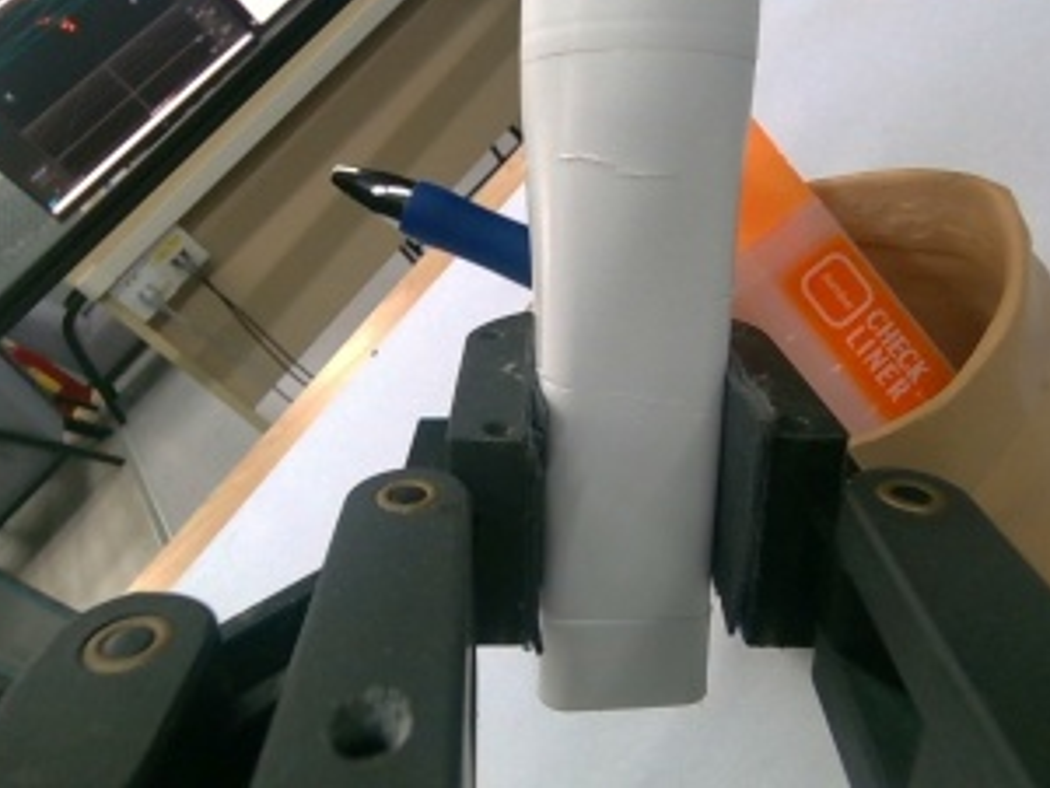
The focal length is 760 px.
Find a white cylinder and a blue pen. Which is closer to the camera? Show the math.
White cylinder: pixel (638, 12), depth ≈ 7.2 cm
Blue pen: pixel (442, 218), depth ≈ 14.5 cm
Depths: 7.2 < 14.5
Answer: white cylinder
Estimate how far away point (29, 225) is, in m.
3.683
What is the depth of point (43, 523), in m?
3.342
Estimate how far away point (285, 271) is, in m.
1.522
